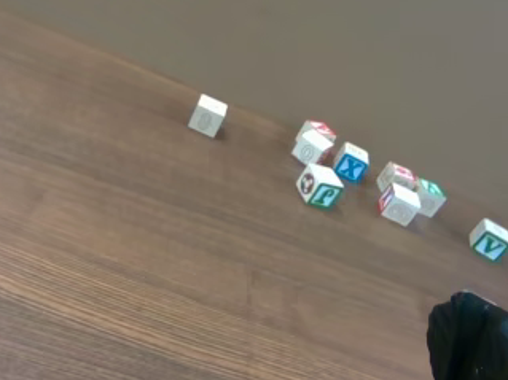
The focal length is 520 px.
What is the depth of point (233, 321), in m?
0.343
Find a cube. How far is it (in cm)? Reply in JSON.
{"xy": [320, 188], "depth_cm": 50.2}
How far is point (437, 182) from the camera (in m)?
0.675
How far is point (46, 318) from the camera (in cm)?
28.9
